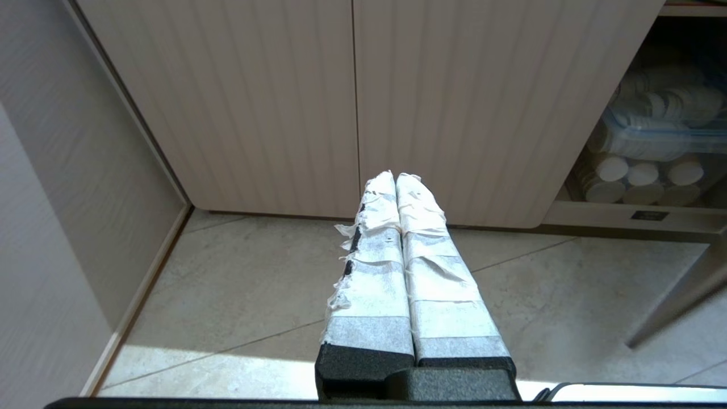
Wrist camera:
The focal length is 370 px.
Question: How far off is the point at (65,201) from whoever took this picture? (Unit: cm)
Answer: Close to 61.9 cm.

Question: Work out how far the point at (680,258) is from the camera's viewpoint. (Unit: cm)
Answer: That's 87.2 cm.

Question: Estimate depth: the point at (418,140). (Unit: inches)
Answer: The point at (418,140) sits about 27.8 in away.

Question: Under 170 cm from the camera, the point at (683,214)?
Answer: yes

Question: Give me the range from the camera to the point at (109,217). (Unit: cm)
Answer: I'd estimate 72.1 cm.

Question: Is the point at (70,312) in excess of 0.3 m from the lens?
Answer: yes

